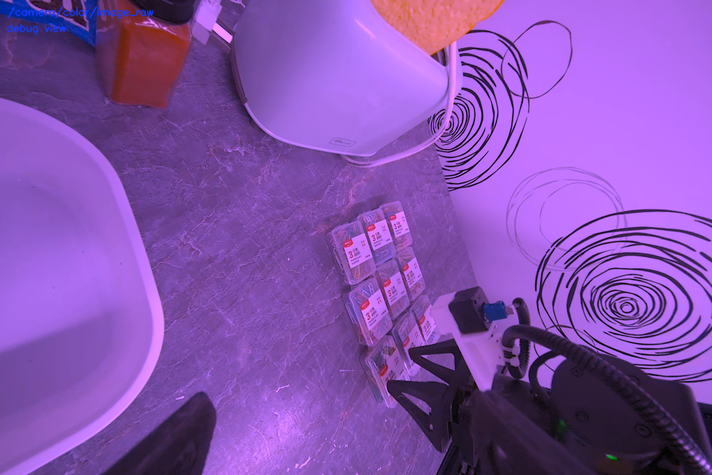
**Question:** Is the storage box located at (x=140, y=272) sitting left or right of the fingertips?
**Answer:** Left

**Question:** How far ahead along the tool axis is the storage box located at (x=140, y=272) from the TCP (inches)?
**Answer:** 2.9 in

